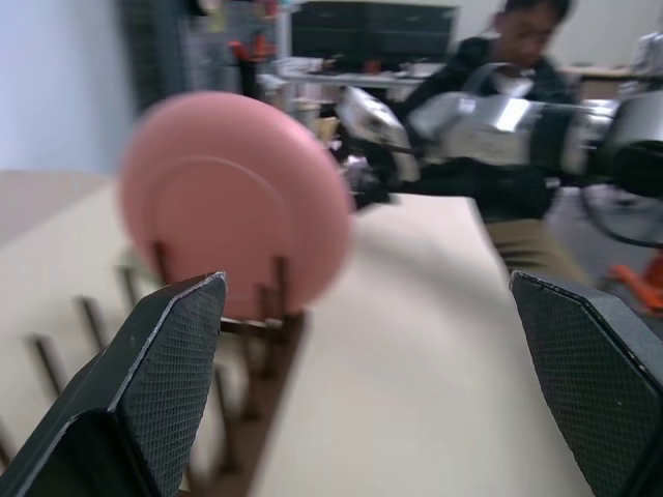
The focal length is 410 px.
Does the camera see pixel <153, 393> from a shorter distance than pixel <280, 314>? (yes/no)
Answer: yes
How far do you reckon pixel <195, 41> is from pixel <573, 300>? (in cm) Number only.
Answer: 111.8
is pixel <573, 300> nearer to camera compared to pixel <219, 152>
(yes/no)
Answer: yes
Work out how far pixel <156, 324> is from the camera's viewpoint. (in cm) Number only.
Answer: 6.8
Could you estimate how far pixel <195, 41> is from the camera? (in cm) Number only.
Answer: 98.3
What's the camera's distance to pixel <169, 396>? (in cm) Number only.
Answer: 6.9
How long would a straight line from pixel <280, 314> to pixel <153, 393> be? (in cm) Number only.
Answer: 27.8
